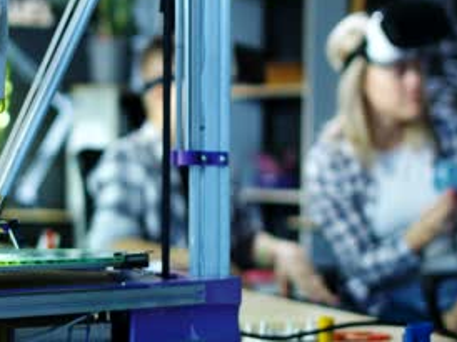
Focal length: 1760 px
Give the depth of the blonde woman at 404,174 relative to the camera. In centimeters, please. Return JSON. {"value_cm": 392}
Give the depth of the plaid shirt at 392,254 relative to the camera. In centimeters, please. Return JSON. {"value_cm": 392}
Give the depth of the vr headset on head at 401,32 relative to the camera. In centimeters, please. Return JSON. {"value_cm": 404}
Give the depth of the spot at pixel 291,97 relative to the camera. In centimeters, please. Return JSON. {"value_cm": 432}
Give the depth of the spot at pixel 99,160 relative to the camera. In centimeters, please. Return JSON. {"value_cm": 383}
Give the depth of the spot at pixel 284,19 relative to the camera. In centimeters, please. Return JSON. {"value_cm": 438}
